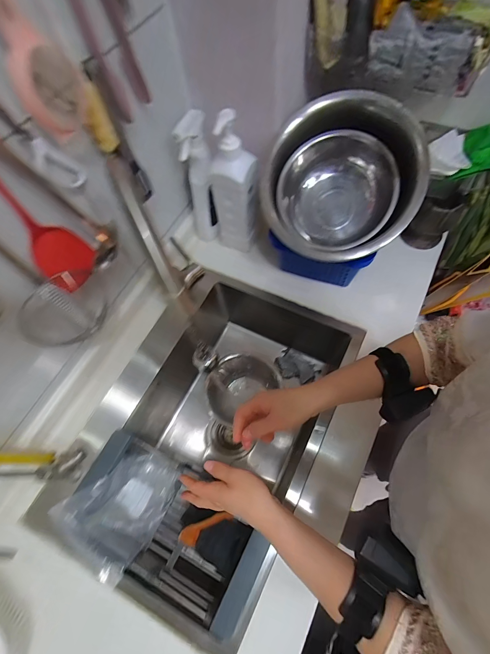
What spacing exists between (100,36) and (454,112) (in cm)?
57.5

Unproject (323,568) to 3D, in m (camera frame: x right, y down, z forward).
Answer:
(0.087, 0.267, 0.282)

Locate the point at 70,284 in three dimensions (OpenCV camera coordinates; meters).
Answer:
(-0.269, -0.058, 0.467)

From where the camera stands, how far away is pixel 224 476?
1.163 feet

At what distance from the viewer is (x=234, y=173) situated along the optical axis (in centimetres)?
58.7

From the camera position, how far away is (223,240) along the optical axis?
2.523 feet

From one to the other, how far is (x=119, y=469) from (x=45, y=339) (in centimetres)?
28.5

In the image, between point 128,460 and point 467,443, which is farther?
point 128,460

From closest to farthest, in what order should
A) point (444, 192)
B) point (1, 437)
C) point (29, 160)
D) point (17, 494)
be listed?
1. point (29, 160)
2. point (1, 437)
3. point (17, 494)
4. point (444, 192)

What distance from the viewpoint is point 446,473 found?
27.3 centimetres

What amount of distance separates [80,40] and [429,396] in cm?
64.7

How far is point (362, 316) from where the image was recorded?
3.651ft

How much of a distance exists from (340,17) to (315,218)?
292 millimetres

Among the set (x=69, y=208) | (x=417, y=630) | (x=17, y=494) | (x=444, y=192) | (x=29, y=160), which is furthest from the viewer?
(x=444, y=192)

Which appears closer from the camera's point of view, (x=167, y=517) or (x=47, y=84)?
(x=47, y=84)

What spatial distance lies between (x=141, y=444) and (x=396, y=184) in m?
0.714

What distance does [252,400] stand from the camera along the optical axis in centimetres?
38.7

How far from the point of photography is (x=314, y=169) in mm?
621

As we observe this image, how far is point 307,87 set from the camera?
60.7cm

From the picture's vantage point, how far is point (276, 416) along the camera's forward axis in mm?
368

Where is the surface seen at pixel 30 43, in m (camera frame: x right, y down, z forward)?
(-0.235, -0.307, 0.365)

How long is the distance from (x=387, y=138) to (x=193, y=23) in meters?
0.372

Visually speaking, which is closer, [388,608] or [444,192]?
[388,608]
